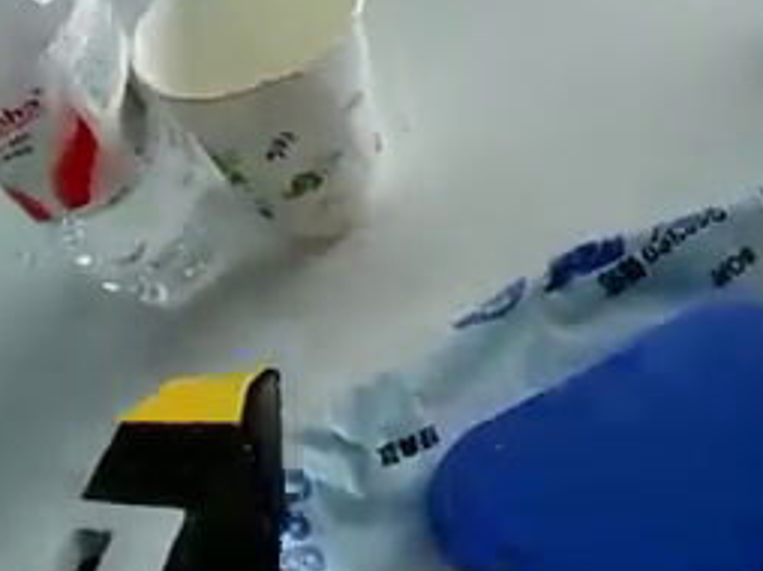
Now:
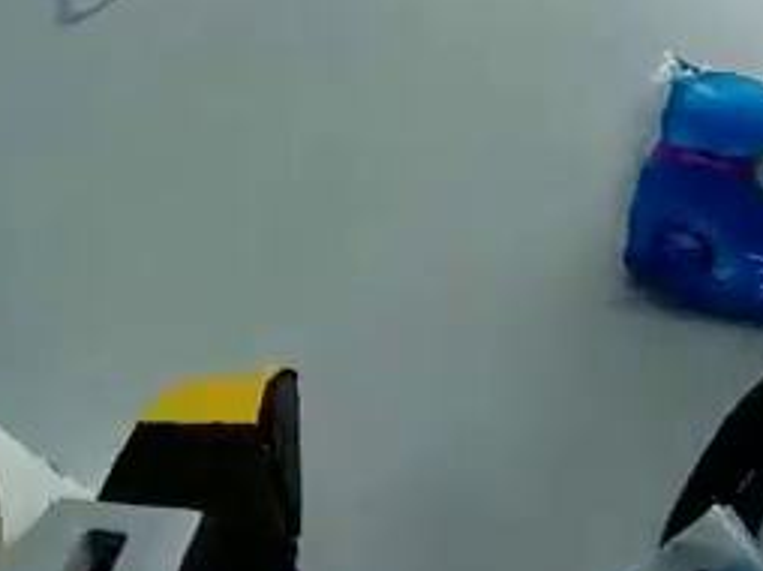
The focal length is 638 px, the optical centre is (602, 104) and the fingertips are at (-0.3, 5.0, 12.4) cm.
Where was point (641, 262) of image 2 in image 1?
out of view
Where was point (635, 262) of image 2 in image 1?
out of view
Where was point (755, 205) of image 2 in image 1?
out of view
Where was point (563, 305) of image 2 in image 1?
[750, 52]
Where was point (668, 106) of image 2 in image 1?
out of view
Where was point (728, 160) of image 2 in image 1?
out of view
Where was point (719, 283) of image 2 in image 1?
out of view
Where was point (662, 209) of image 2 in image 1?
out of view
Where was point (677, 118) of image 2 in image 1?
out of view
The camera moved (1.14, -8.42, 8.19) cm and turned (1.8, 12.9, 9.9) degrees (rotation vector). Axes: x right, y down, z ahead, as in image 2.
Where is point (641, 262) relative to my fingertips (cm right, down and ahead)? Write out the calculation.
Same point in image 1: out of view, so can't triangulate
Estimated depth: about 19.2 cm
Right of the camera = (x - centre x) * depth / focal length = (641 - 602) * 19.2 / 638 = 1.2 cm
Down from the camera = (y - centre y) * depth / focal length = (262 - 104) * 19.2 / 638 = 4.8 cm
From the fingertips = (right, down, depth) - fingertips = (1.2, 4.8, 19.2) - (-0.3, 5.0, 12.4) = (1.5, -0.2, 6.8) cm
Between the fingers? no
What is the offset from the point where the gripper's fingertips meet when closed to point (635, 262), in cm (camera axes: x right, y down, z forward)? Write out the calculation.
Same point in image 1: out of view, so can't triangulate
Estimated depth: about 19.2 cm
Right of the camera = (x - centre x) * depth / focal length = (635 - 602) * 19.2 / 638 = 1.0 cm
Down from the camera = (y - centre y) * depth / focal length = (262 - 104) * 19.2 / 638 = 4.8 cm
From the fingertips = (right, down, depth) - fingertips = (1.0, 4.8, 19.2) - (-0.3, 5.0, 12.4) = (1.3, -0.2, 6.8) cm
Between the fingers? no
